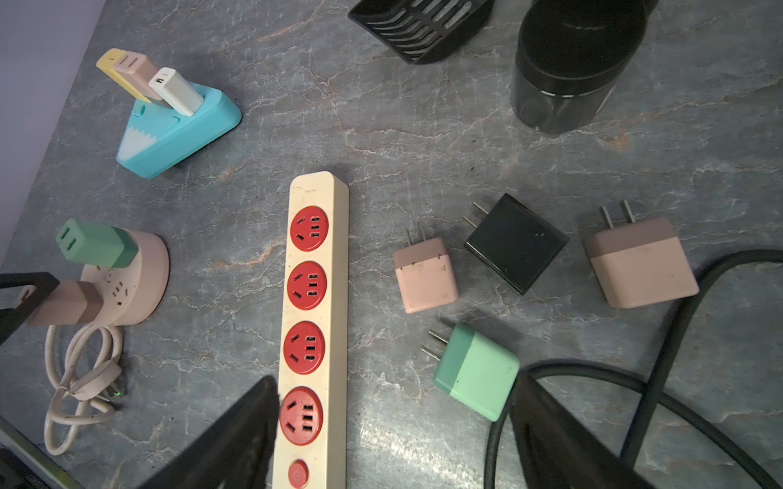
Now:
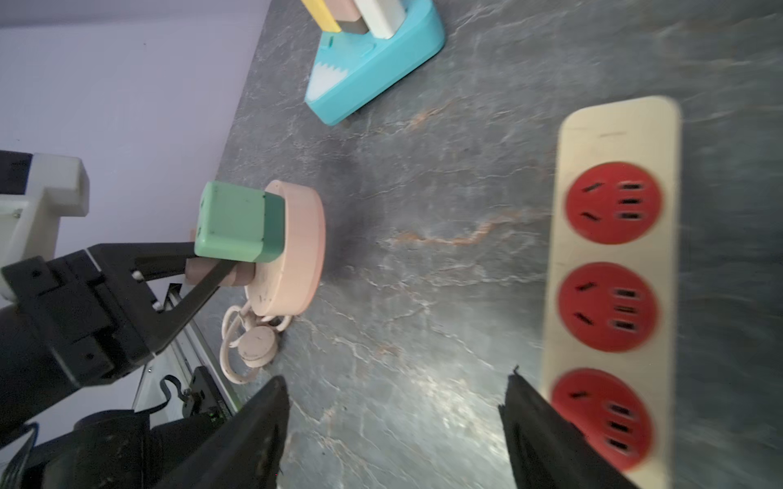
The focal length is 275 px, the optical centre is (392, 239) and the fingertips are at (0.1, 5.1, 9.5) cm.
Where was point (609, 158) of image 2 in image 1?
[309, 204]
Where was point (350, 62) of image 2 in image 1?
[159, 130]
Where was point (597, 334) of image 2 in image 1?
[302, 301]
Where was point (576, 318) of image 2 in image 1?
[294, 295]
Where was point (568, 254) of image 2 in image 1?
[292, 260]
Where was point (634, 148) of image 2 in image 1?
[318, 198]
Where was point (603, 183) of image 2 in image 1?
[305, 218]
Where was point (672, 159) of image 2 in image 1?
[332, 204]
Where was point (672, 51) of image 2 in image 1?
[350, 143]
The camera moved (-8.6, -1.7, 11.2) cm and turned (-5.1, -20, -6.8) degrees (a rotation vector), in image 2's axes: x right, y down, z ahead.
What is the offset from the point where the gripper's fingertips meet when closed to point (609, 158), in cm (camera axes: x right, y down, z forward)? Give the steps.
Same point in image 1: (309, 204)
Lens distortion: small
Corrected for the turn = (309, 204) rotated by (5.1, 20, 6.8) degrees = (413, 177)
Parallax in x = 413 − 609 = -196 px
Pixels from centre = 413 − 392 = 21 px
Depth = (focal length × move right − pixels from centre × move ahead) / parallax = (275 × (-8.6) − 21 × 11.2) / (-196) = (-2365 − 235.2) / (-196) = -2600.2 / (-196) = 13.3 cm
Right of the camera ≈ 10.6 cm
Down from the camera ≈ -3.6 cm
Offset = (right, down, depth) − fingertips = (10.6, -3.6, 13.3) − (0.1, 5.1, 9.5) = (10.5, -8.7, 3.8) cm
Between the fingers? no
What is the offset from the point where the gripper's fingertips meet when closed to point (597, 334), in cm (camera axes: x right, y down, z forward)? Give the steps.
Same point in image 1: (302, 301)
Lens distortion: small
Corrected for the turn = (302, 301) rotated by (5.1, 20, 6.8) degrees = (397, 268)
Parallax in x = 397 − 597 = -200 px
Pixels from centre = 397 − 392 = 5 px
Depth = (focal length × move right − pixels from centre × move ahead) / parallax = (275 × (-8.6) − 5 × 11.2) / (-200) = (-2365 − 56) / (-200) = -2421 / (-200) = 12.1 cm
Right of the camera ≈ 9.1 cm
Down from the camera ≈ 3.9 cm
Offset = (right, down, depth) − fingertips = (9.1, 3.9, 12.1) − (0.1, 5.1, 9.5) = (9.0, -1.2, 2.6) cm
Between the fingers? no
